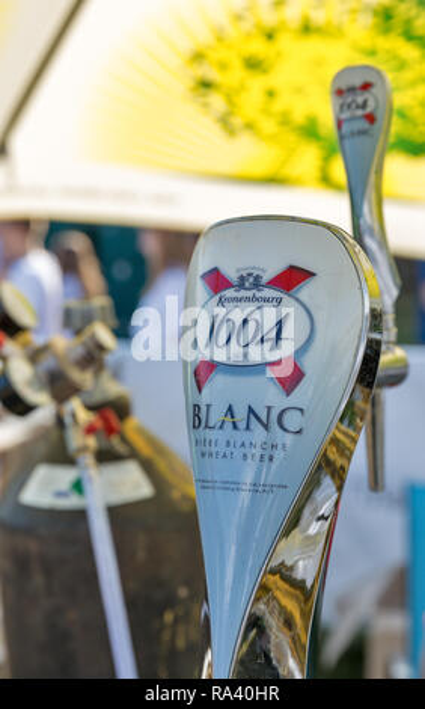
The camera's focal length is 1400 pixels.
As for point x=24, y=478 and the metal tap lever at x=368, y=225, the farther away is point x=24, y=478.
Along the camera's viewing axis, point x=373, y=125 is 96.5 centimetres out.
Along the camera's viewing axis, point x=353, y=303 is 85.6 centimetres out.
